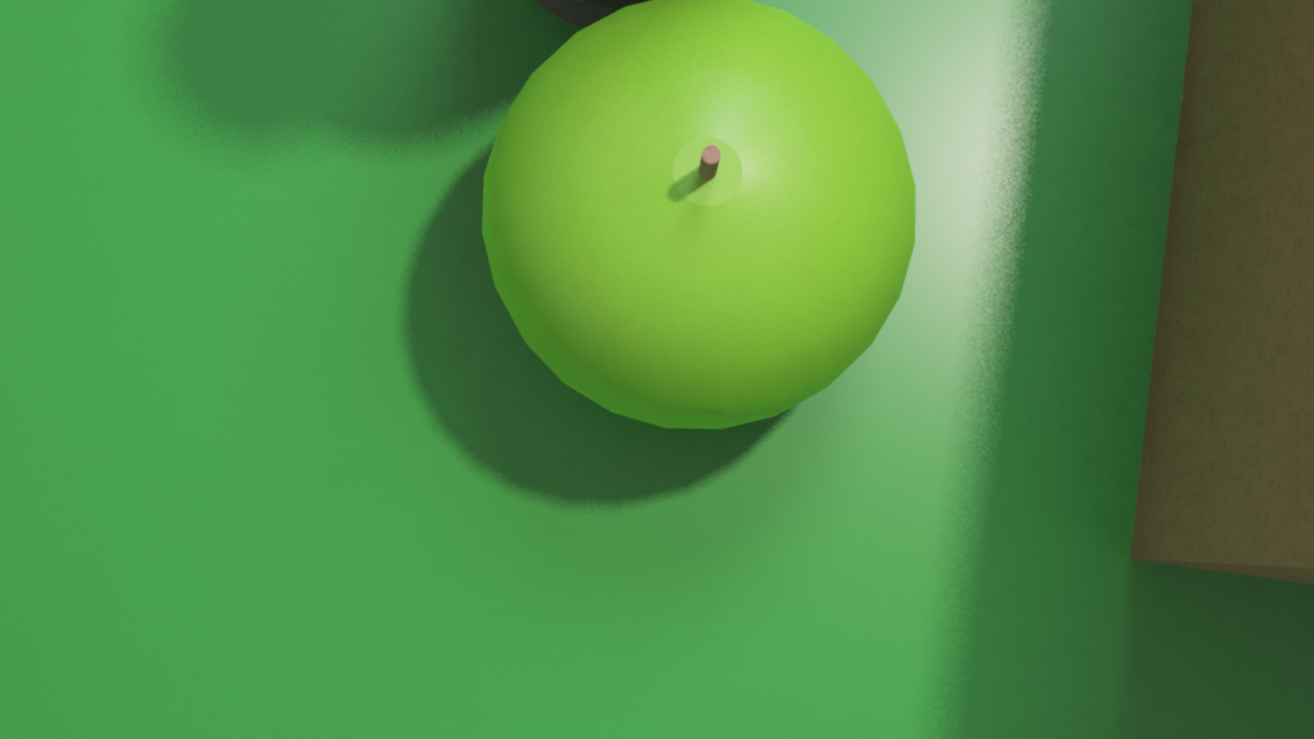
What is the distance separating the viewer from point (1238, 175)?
0.833ft

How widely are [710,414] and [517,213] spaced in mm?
41

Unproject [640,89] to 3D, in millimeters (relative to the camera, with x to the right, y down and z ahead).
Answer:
(-2, -39, 228)

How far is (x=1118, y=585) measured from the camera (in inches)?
11.04

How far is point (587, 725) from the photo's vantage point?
27.7 cm

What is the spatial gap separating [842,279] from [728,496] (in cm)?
6.2

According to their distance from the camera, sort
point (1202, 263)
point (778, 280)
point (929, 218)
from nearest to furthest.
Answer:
point (778, 280), point (1202, 263), point (929, 218)

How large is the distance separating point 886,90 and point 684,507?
0.08m

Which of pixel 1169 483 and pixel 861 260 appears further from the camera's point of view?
pixel 1169 483

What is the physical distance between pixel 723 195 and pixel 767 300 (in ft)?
0.05

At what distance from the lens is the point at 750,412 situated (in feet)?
0.80

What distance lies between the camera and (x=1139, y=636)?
0.28 metres

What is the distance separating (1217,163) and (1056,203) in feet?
0.10

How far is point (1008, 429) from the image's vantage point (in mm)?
283

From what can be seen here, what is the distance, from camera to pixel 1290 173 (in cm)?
23.2

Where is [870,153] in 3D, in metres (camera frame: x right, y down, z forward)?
(0.030, -0.031, 0.234)

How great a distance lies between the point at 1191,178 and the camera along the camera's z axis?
277mm

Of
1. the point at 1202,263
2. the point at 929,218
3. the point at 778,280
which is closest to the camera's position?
the point at 778,280

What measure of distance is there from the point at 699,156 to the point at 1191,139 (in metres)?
0.10

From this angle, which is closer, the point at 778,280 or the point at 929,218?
the point at 778,280

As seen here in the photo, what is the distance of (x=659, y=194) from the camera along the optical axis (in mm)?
225

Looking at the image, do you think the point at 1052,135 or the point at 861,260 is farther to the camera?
the point at 1052,135

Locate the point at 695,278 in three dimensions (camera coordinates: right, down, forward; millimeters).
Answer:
(5, -12, 225)
